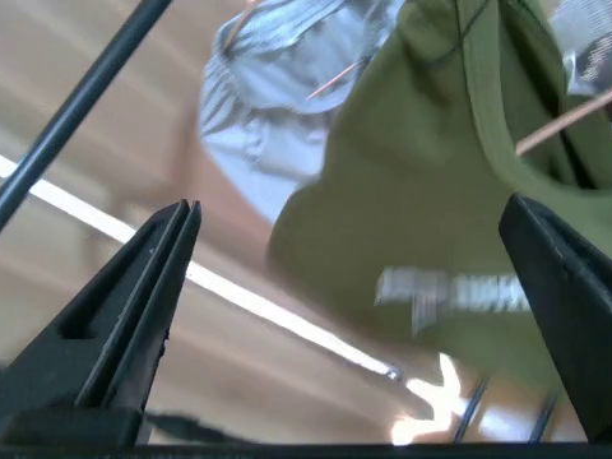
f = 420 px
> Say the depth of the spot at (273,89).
Roughly 57.2cm
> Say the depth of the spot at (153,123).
Roughly 62.8cm
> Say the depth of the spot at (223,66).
Roughly 52.4cm
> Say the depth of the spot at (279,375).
Roughly 89.0cm
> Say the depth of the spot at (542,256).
Roughly 13.1cm
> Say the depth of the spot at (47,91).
Roughly 56.0cm
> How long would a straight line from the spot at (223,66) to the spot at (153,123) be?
Roughly 16.9cm
